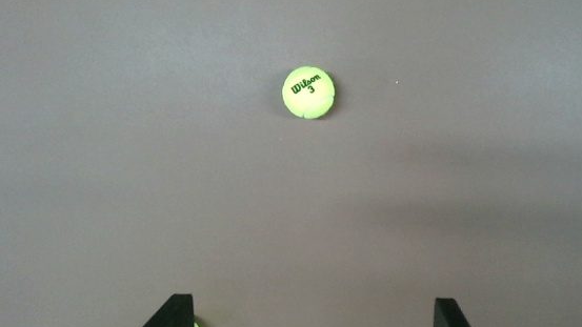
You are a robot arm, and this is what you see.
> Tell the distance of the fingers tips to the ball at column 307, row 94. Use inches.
about 15.2 inches
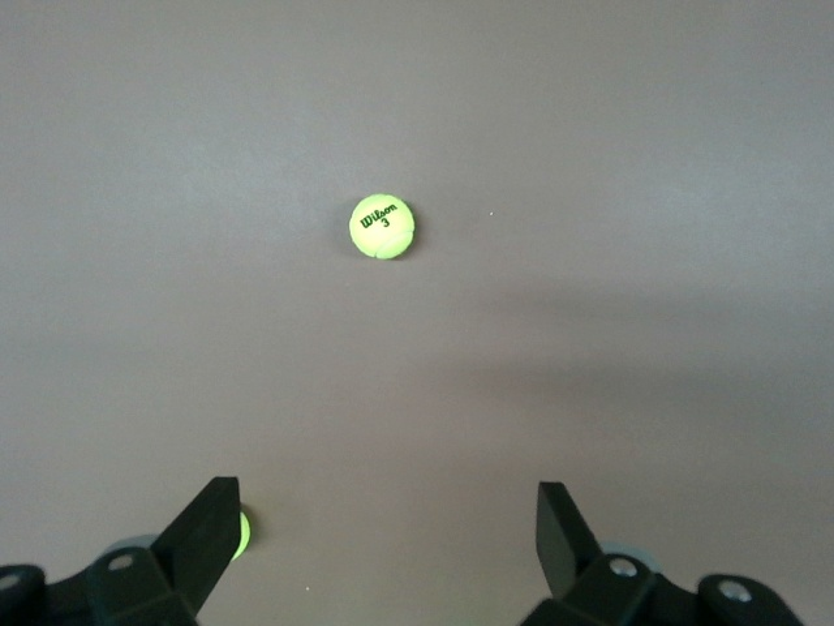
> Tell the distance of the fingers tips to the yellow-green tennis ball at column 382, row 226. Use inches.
about 15.2 inches
